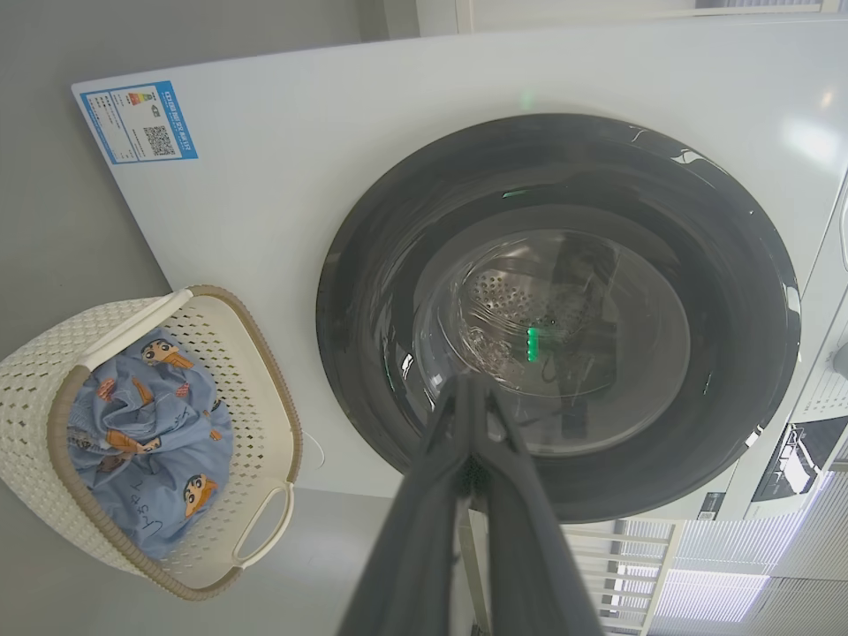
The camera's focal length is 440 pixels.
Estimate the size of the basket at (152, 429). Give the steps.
Actual size ≈ 30.9 cm
Edges: (65, 321), (256, 560)
Apparent size = √((256 - 65)² + (560 - 321)²) = 306 px
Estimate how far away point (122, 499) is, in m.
0.419
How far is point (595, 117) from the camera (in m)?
0.337
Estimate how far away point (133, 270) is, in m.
0.487
